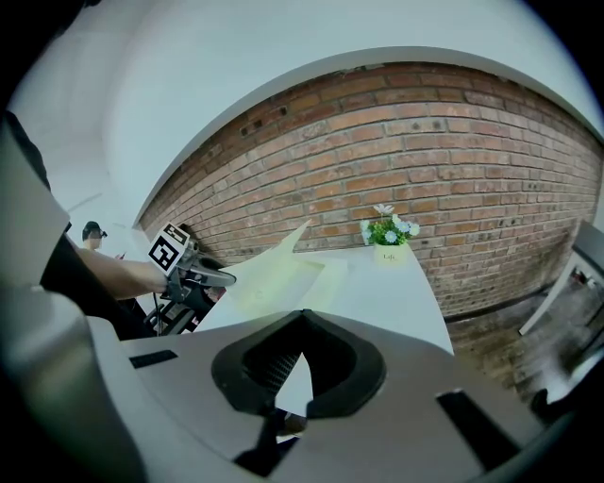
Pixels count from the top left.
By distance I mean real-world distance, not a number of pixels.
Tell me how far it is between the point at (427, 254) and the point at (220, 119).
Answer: Approximately 1.047 metres.
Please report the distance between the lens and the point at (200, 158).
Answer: Looks like 0.629 metres.
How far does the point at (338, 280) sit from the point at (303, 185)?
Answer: About 0.400 metres.
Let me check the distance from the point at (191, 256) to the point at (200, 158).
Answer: Close to 0.697 metres.
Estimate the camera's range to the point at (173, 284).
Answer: Around 0.226 metres.
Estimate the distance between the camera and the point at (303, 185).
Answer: About 0.569 metres from the camera.
